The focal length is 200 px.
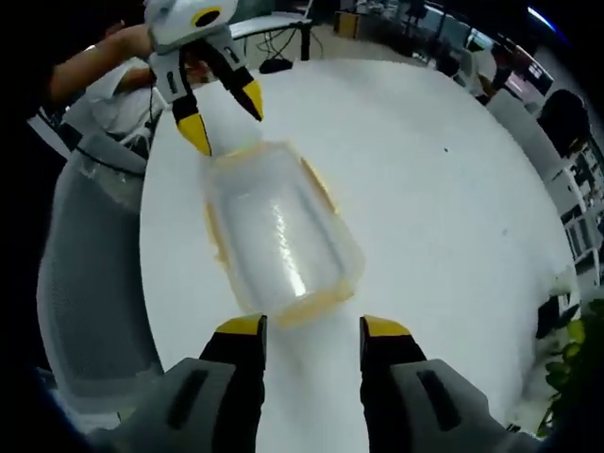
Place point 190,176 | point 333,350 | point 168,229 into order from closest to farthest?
point 333,350, point 168,229, point 190,176

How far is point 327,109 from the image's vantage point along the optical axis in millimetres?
349

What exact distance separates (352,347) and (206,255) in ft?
0.679

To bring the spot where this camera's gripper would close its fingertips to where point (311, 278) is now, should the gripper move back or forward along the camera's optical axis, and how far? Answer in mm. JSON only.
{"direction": "forward", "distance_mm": 92}

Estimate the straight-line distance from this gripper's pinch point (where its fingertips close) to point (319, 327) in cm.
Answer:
8.7

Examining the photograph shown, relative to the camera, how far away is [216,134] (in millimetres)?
319

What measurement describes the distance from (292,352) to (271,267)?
10.0 cm

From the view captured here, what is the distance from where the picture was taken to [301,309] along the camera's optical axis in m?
0.207

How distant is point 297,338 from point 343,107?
413 mm

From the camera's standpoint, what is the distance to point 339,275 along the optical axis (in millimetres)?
222

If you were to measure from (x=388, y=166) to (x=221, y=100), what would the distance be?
16.07 inches

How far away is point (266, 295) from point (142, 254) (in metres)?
0.210

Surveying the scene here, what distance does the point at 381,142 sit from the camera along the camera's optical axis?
1.027 ft

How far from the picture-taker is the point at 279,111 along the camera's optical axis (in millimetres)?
343

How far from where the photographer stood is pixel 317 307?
20.7cm

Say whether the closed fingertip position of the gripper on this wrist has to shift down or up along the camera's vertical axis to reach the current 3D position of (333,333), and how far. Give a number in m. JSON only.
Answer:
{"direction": "down", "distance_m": 0.058}

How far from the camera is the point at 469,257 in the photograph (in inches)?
9.06

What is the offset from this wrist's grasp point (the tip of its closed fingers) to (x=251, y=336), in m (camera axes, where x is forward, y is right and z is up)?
(-0.049, -0.038, 0.007)

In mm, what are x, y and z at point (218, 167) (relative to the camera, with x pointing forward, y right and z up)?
(284, -145, 99)

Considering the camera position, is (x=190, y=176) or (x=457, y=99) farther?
(x=457, y=99)

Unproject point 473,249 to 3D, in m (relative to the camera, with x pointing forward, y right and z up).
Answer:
(0.235, 0.256, -0.031)

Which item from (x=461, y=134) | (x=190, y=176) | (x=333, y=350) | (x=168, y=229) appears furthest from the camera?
(x=461, y=134)

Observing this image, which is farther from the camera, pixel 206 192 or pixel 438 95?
pixel 438 95

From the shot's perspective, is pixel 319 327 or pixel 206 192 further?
pixel 206 192

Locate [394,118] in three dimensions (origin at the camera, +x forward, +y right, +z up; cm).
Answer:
(34.8, 17.8, 23.5)

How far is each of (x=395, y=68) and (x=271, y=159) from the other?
65.9cm

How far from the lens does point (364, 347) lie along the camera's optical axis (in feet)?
0.272
